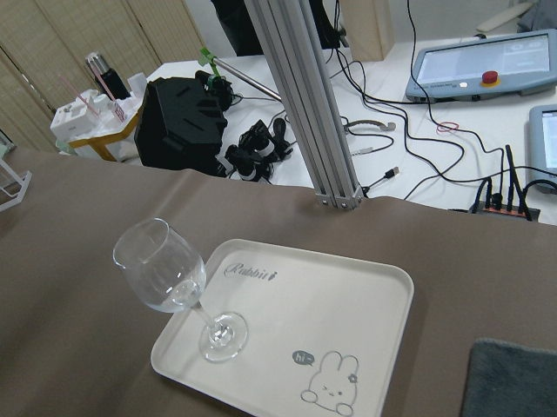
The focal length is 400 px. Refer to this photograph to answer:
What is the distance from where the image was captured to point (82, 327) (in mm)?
631

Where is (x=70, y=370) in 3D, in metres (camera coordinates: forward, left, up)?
(0.579, 0.303, -0.236)

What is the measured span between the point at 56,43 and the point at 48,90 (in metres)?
0.280

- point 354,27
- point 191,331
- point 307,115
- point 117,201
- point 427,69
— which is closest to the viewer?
point 307,115

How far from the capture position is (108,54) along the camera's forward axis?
2145 millimetres

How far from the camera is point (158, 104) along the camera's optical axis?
1.047m

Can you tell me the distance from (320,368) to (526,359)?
8.15 inches

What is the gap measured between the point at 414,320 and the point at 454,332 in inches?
1.71

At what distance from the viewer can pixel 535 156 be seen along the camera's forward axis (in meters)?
0.674

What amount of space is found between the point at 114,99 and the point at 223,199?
28.32 inches

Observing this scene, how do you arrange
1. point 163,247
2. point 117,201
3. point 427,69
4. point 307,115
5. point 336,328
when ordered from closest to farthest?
point 163,247, point 336,328, point 307,115, point 117,201, point 427,69

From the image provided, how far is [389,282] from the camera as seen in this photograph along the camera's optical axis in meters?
0.504

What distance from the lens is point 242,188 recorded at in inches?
29.29

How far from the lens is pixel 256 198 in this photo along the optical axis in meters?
0.709

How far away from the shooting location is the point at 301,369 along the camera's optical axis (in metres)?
0.464

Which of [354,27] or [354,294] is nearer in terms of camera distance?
[354,294]

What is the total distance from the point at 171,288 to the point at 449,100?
0.762m

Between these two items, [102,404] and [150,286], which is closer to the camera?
[150,286]

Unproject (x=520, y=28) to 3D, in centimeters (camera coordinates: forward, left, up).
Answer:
(118.3, -71.2, 53.0)

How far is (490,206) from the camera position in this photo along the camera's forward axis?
63.4 centimetres

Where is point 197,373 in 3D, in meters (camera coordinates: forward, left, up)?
(0.504, 0.103, -0.209)

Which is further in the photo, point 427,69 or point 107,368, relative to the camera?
point 427,69

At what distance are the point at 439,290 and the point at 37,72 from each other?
1.932 metres
